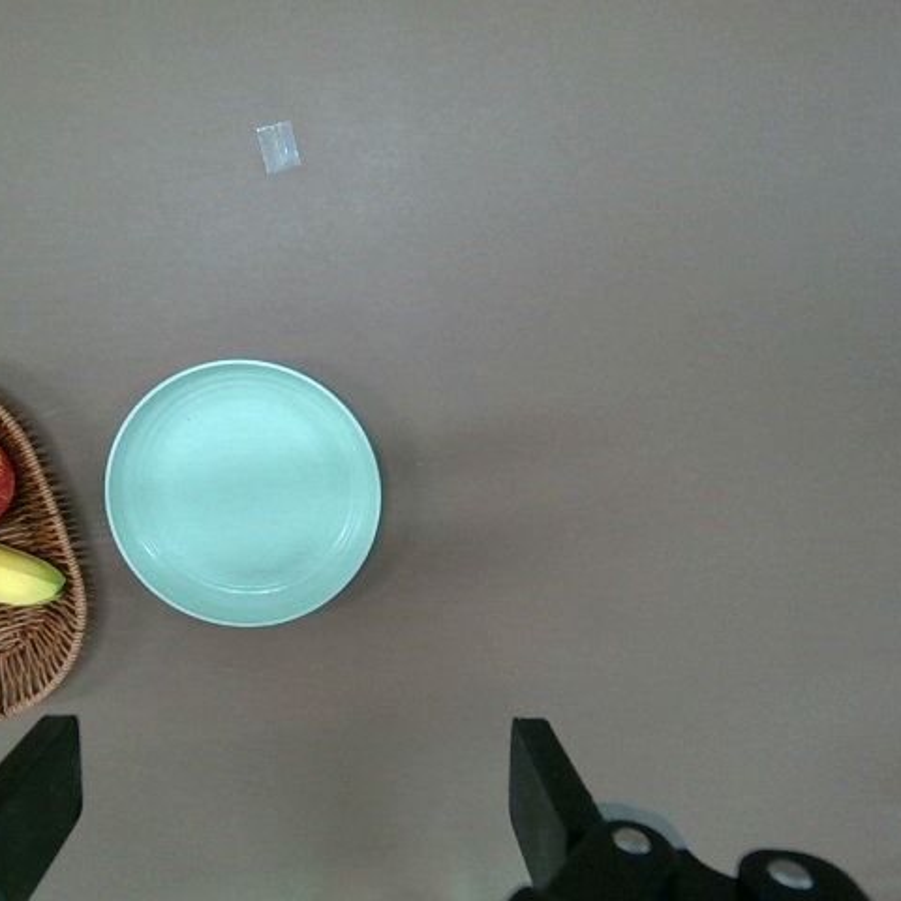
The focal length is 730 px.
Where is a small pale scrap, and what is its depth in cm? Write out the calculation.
Position in the image: (276, 141)
Opposite edges: (273, 123), (284, 169)
Size in the image = √((284 − 273)² + (169 − 123)²) = 47 px
Physical size ≈ 3.1 cm
Distance from the camera = focal length × physical size / size in the image = 730 × 3.1 / 47 = 48.1 cm
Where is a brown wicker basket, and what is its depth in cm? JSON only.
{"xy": [23, 652], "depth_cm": 56.0}
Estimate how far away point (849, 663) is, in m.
0.577
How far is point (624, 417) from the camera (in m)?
0.536
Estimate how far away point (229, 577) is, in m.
0.553
